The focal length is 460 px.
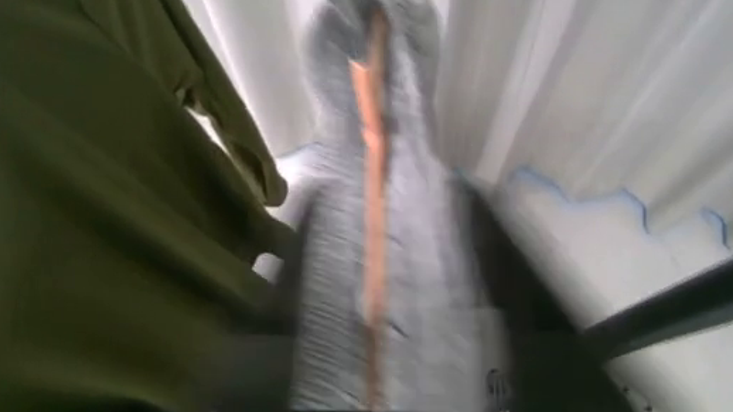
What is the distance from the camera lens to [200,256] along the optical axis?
1.355 feet

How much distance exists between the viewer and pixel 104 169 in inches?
12.43

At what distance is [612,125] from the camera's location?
3.232ft

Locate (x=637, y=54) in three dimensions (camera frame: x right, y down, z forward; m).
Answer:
(0.478, -0.268, 0.804)

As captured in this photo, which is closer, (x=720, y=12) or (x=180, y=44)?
(x=180, y=44)

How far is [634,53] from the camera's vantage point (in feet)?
2.637

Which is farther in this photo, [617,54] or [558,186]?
[558,186]

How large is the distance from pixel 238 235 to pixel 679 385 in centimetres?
113.2

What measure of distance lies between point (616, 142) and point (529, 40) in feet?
1.241

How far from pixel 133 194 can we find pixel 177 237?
0.199 ft

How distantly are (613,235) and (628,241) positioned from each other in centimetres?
4.1

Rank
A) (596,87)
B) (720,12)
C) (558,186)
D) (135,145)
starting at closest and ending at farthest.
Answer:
(135,145)
(720,12)
(596,87)
(558,186)

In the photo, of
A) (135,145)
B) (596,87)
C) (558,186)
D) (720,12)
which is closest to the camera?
(135,145)

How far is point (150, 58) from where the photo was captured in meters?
0.350

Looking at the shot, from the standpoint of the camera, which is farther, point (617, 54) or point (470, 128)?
point (470, 128)

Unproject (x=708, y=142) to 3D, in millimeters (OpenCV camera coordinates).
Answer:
(719, -134, 961)

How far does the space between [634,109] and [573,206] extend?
39.9cm

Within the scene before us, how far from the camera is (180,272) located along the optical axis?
390 millimetres

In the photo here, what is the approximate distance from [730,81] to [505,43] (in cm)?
39.9

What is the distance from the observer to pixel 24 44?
0.863ft

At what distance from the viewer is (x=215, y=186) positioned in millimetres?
429

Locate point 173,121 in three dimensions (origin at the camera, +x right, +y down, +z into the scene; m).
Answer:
(-0.161, -0.071, 0.373)

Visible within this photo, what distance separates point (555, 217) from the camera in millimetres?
1259
